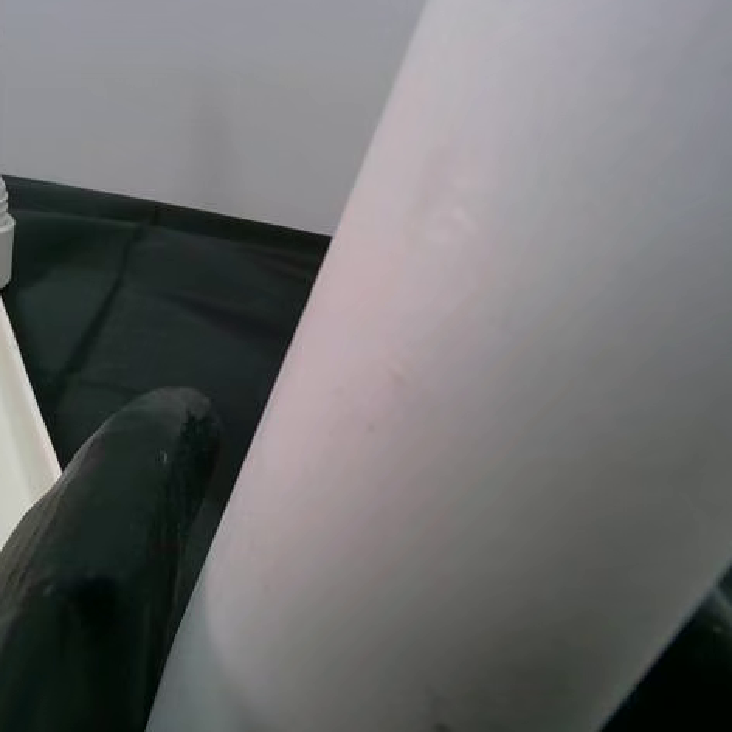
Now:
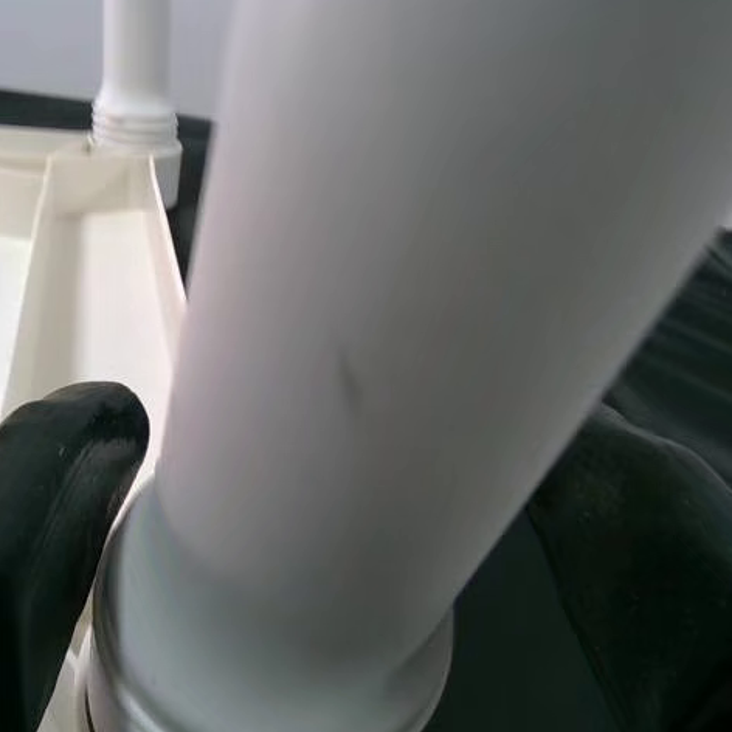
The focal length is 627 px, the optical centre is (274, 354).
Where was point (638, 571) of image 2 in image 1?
out of view
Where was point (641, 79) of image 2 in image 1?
out of view
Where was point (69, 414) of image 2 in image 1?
on the gripper
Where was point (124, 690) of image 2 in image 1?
out of view
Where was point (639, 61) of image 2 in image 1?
out of view
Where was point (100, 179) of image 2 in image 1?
out of view
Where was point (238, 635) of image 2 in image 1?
out of view
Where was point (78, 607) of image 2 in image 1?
on the gripper
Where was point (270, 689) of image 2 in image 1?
out of view
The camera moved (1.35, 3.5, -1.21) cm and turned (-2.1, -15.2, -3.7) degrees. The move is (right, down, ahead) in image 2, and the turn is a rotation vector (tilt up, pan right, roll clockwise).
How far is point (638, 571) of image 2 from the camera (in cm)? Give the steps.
Same point in image 1: out of view, so can't triangulate
Depth by eye ≈ 6.6 cm
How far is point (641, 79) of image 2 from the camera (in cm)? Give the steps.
Same point in image 1: out of view, so can't triangulate
Depth by eye ≈ 3.7 cm
